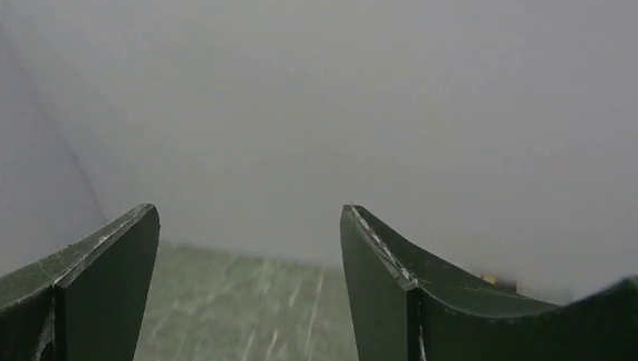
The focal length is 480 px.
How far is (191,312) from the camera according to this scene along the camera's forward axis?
88.1 centimetres

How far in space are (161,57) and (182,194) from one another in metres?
0.30

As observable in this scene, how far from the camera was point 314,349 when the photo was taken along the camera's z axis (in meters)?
0.78

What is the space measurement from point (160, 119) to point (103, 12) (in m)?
0.20

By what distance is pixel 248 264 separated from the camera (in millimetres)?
959

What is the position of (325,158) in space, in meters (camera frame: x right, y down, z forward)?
(0.007, -0.035, 0.774)

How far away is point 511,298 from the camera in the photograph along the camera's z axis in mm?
79

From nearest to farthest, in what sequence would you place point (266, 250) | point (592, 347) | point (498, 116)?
point (592, 347)
point (498, 116)
point (266, 250)

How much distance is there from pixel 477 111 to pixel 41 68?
31.16 inches

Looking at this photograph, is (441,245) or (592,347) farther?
(441,245)

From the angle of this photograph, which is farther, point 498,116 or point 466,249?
point 466,249

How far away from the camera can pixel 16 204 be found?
89.6 cm

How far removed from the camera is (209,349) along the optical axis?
0.81 metres

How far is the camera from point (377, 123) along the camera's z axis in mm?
703

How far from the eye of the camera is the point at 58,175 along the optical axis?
38.69 inches

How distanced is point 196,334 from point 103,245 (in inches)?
31.50

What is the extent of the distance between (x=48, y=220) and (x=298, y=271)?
0.54 metres

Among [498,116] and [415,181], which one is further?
[415,181]

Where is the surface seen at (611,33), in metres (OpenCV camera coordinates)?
(0.310, -0.157, 0.535)

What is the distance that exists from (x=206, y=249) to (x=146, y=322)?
196 millimetres

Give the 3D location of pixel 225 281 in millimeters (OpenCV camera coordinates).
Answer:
(-184, 195, 928)

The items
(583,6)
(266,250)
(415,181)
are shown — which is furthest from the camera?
(266,250)

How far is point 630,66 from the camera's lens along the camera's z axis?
0.55 m
